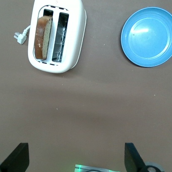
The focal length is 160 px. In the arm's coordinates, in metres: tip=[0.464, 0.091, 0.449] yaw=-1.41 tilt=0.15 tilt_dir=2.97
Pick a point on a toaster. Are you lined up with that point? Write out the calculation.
Toaster: pixel (57, 29)
Spot straight below the gripper: (90, 72)
Offset right in the picture ≈ -0.081 m
Offset up in the picture ≈ 0.142 m
Picture right, in the arm's axes = (cos(yaw), sin(yaw)) = (cos(-1.41), sin(-1.41)) = (0.160, -0.987)
Picture up, in the arm's axes = (-sin(yaw), cos(yaw)) = (0.987, 0.160)
Move = offset right × picture right + offset up × picture up = -0.081 × (0.160, -0.987) + 0.142 × (0.987, 0.160) = (0.127, 0.103) m
Target = tip + move = (0.464, 0.091) + (0.127, 0.103) = (0.591, 0.194) m
Length of the move = √(0.127² + 0.103²) = 0.164 m
Lined up (within 0.02 m)? 0.164 ≥ 0.02, so no
